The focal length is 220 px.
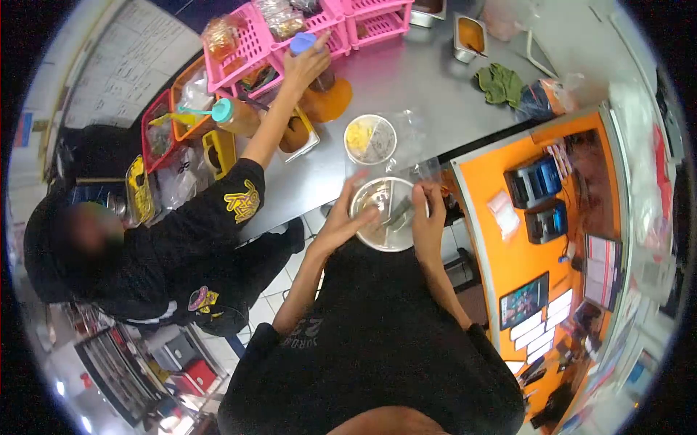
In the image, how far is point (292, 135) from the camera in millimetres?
586

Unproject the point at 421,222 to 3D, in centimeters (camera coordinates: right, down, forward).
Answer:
(10.9, 0.9, 32.9)

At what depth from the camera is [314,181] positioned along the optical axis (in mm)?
627

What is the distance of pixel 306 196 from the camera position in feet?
2.087

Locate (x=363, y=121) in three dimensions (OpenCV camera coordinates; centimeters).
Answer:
(3.6, -23.7, 52.2)

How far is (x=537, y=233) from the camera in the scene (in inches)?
20.76

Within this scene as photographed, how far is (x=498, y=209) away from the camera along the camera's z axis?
561mm

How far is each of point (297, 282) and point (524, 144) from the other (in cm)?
75.7

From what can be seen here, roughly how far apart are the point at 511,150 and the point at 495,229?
25.4cm

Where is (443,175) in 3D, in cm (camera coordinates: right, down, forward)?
(31.0, -13.3, 68.4)

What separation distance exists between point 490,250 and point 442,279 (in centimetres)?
36.2

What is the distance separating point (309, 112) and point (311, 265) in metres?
0.458

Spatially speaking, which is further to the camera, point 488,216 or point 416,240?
point 488,216

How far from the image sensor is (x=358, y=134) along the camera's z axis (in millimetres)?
530

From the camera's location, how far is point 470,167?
0.566 metres

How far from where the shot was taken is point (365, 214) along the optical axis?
0.356 metres

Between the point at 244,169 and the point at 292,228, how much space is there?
45.58 inches

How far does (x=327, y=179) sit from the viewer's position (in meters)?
0.626

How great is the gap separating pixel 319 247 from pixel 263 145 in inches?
8.59
